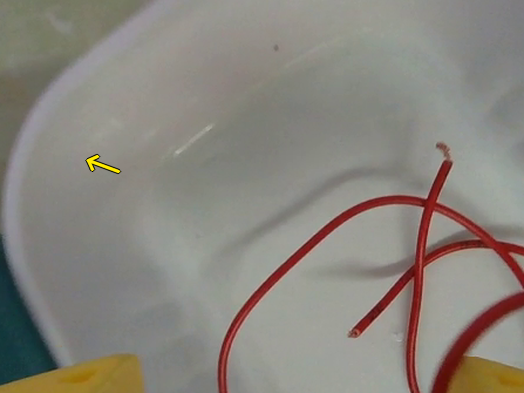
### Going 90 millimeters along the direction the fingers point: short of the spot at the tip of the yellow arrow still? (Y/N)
N

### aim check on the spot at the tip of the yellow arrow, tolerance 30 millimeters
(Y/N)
N

